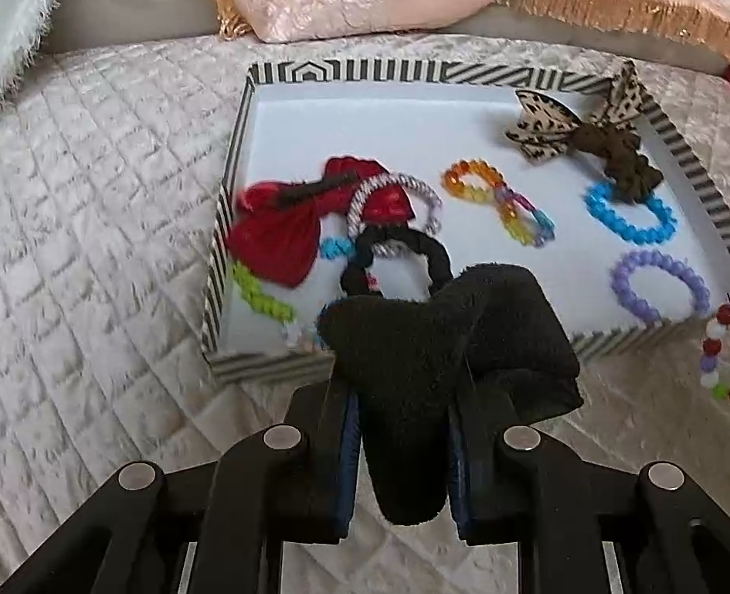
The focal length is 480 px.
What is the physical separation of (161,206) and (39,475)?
0.184 m

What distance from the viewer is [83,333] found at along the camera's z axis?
239 mm

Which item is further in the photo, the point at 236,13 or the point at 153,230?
the point at 236,13

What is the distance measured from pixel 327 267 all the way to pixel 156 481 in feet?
0.653

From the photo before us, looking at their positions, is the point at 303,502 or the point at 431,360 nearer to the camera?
the point at 303,502

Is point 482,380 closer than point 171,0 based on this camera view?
Yes

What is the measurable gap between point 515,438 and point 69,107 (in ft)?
1.447

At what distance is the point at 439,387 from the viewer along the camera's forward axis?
9.3cm

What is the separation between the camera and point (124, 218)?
0.284 metres

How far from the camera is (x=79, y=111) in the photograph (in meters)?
0.343

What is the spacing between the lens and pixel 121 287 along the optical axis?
25.6 cm

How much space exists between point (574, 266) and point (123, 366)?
265mm

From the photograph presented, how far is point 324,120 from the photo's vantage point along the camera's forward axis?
1.084 ft

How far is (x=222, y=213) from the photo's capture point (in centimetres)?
24.4

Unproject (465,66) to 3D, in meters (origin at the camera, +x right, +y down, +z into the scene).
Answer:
(0.075, -0.173, 0.324)

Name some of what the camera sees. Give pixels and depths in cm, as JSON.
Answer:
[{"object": "black fabric bow", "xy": [449, 342], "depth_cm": 9.9}, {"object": "quilted cover", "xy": [17, 272], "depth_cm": 25.8}]

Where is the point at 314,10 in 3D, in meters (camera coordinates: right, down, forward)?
(-0.050, -0.261, 0.380)

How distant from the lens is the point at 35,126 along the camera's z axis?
332 mm
